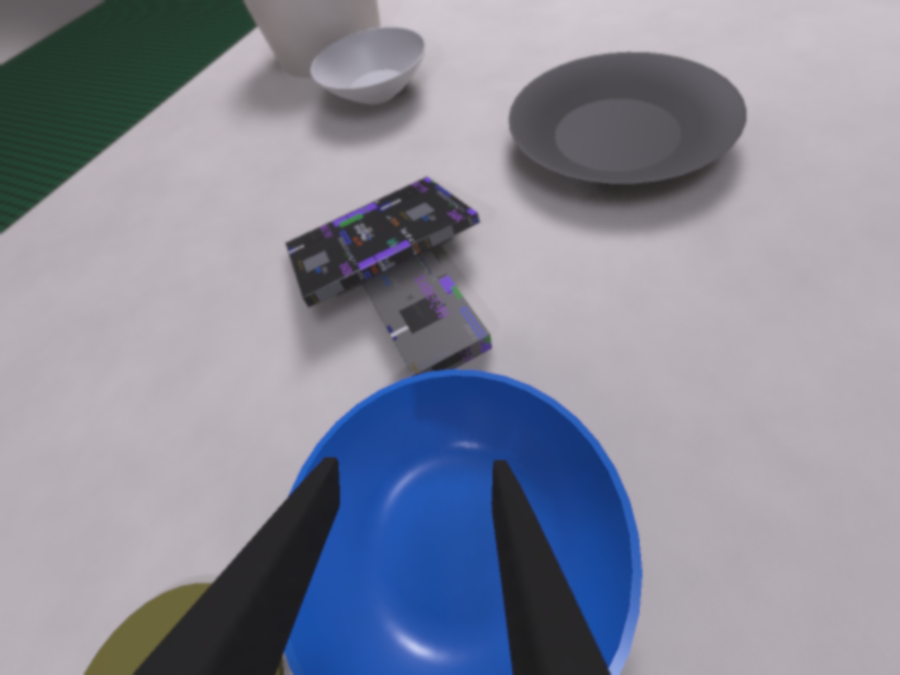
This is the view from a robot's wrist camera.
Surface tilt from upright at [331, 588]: 43 deg
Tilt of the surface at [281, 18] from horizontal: 85 deg
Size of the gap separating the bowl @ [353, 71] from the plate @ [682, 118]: 9.0 cm
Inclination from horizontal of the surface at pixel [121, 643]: 0 deg
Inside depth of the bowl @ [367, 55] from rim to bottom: 2.4 cm
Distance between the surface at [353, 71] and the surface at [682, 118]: 28.0 cm
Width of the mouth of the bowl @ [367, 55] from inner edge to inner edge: 9.6 cm
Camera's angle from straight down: 33 deg
